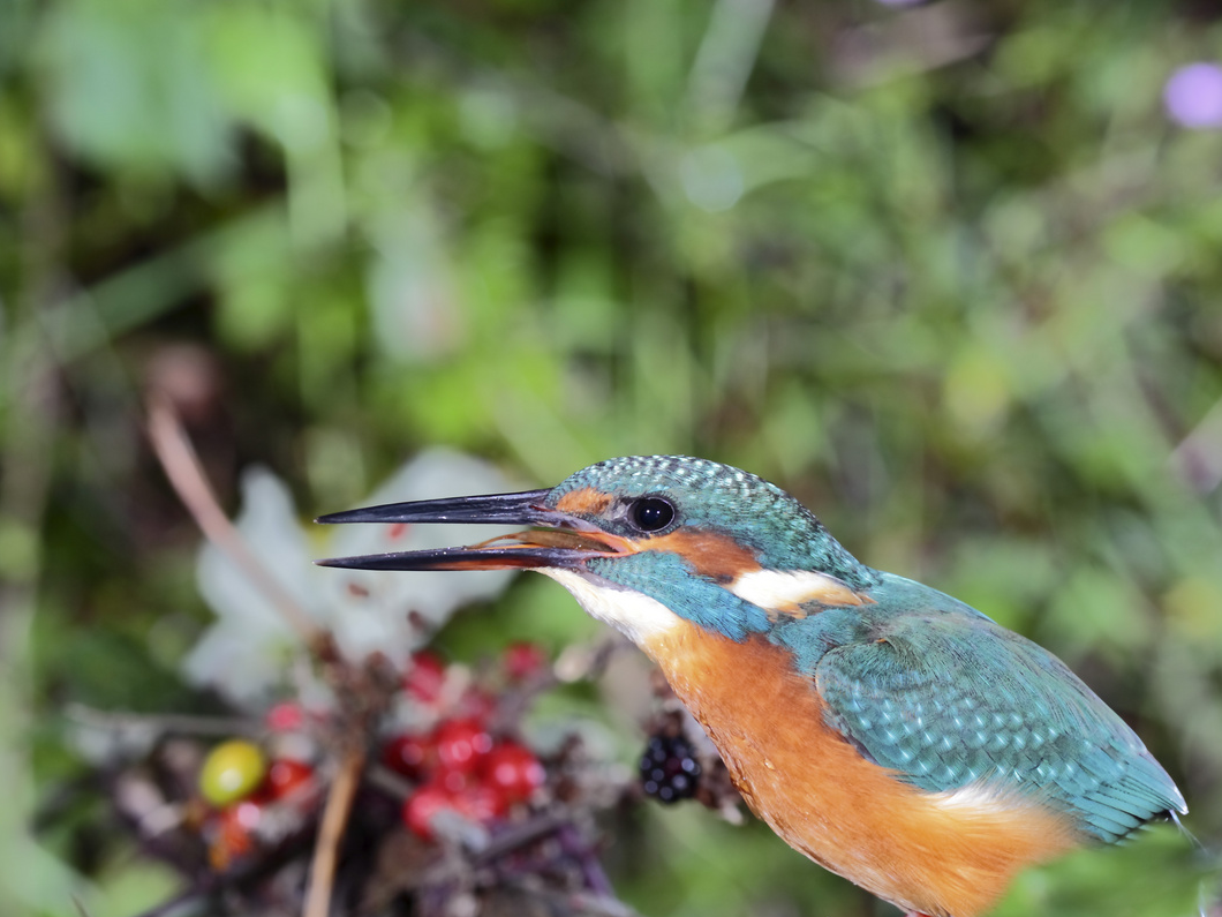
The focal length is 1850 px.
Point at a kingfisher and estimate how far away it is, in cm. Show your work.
Pixel: (826, 683)
Endpoints: (332, 515), (1117, 839)
Span in pixels = sqrt((1117 - 332)^2 + (839 - 515)^2) = 849 px
Real span: about 14.5 cm
Distance = focal length * real span / span in pixels = 1850 * 14.5 / 849 = 31.6 cm
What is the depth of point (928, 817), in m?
0.30
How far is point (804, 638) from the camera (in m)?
0.32
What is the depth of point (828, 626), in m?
0.32
